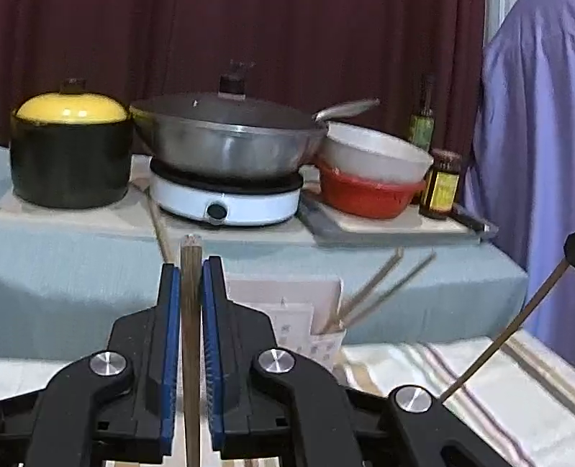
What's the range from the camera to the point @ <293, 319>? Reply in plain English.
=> In camera coordinates, the point @ <293, 319> has a depth of 42.8 centimetres.
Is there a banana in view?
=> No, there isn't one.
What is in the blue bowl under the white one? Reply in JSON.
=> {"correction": "the bowl under the white one is red, not blue", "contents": "the white bowl is stacked in it"}
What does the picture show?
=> A black gripper holds a thin wooden stick in front of a pale container with more sticks, with a pot, a lidded pan on a white burner, stacked bowls and jars on a shelf behind.
